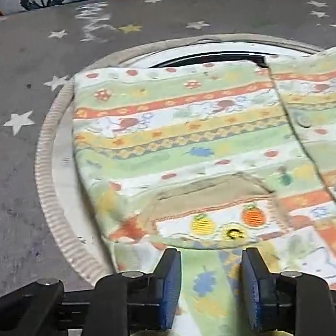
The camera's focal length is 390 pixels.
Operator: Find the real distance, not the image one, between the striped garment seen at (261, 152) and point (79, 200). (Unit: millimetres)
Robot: 119 mm.
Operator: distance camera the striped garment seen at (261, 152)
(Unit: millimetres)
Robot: 248 mm.
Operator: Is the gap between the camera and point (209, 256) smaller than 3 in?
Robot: No.
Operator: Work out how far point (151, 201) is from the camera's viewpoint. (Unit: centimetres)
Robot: 21.4 cm.
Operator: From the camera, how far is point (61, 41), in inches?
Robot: 15.8 in.
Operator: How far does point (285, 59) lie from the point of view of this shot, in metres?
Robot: 0.352 m.
